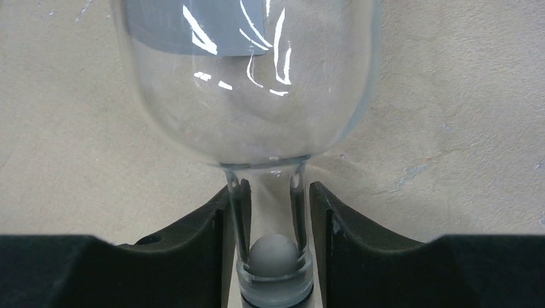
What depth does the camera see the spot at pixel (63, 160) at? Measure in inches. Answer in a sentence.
The z-distance from the camera to the spot at pixel (63, 160) is 7.8 in.
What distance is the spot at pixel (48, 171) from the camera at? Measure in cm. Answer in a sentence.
Seen from the camera, the spot at pixel (48, 171) lies at a depth of 20.4 cm.
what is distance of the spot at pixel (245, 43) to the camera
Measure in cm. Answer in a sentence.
The range from the camera to the spot at pixel (245, 43) is 14.9 cm.
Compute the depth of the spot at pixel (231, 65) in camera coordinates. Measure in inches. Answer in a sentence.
The distance from the camera to the spot at pixel (231, 65) is 6.1 in.
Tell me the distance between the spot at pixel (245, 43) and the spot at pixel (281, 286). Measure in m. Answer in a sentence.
The distance from the spot at pixel (245, 43) to the spot at pixel (281, 286) is 0.124 m.
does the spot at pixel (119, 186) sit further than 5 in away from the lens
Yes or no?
yes
